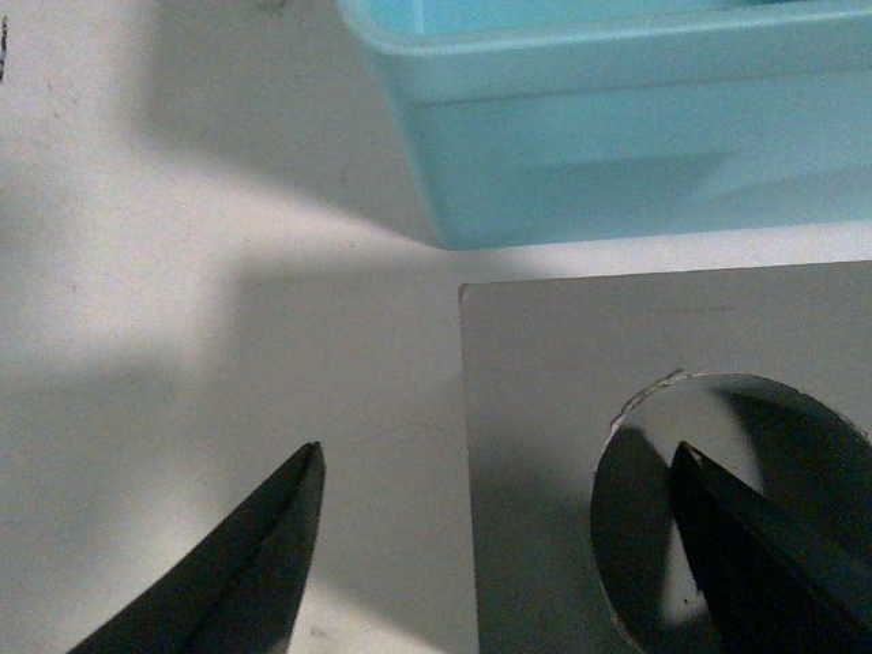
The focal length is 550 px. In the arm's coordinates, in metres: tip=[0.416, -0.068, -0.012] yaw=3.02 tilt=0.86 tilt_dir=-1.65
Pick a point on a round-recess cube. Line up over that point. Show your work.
Round-recess cube: at (572, 354)
Going straight down, the gripper lands at: (483, 449)
Offset right in the picture ≈ 0.014 m
Offset up in the picture ≈ 0.015 m
Picture right, in the arm's axes = (cos(yaw), sin(yaw)) = (cos(3.02), sin(3.02)) = (-0.993, 0.121)
Picture up, in the arm's axes = (-sin(yaw), cos(yaw)) = (-0.121, -0.993)
Move = offset right · picture right + offset up · picture up = 0.014 · (-0.993, 0.121) + 0.015 · (-0.121, -0.993) = (-0.016, -0.013) m
Target = tip + move = (0.416, -0.068) + (-0.016, -0.013) = (0.400, -0.081) m
Distance to move = √((-0.016)² + (-0.013)²) = 0.021 m
Lined up to begin with (within 0.02 m)? 0.021 ≥ 0.02, so no
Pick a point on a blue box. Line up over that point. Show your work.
Blue box: at (613, 136)
Going straight down, the gripper lands at: (483, 449)
Offset right in the picture ≈ 0.029 m
Offset up in the picture ≈ 0.066 m
Picture right, in the arm's axes = (cos(yaw), sin(yaw)) = (cos(3.02), sin(3.02)) = (-0.993, 0.121)
Picture up, in the arm's axes = (-sin(yaw), cos(yaw)) = (-0.121, -0.993)
Move = offset right · picture right + offset up · picture up = 0.029 · (-0.993, 0.121) + 0.066 · (-0.121, -0.993) = (-0.037, -0.062) m
Target = tip + move = (0.416, -0.068) + (-0.037, -0.062) = (0.379, -0.130) m
Distance to move = √((-0.037)² + (-0.062)²) = 0.072 m
Lined up to begin with (within 0.02 m)? 0.072 ≥ 0.02, so no
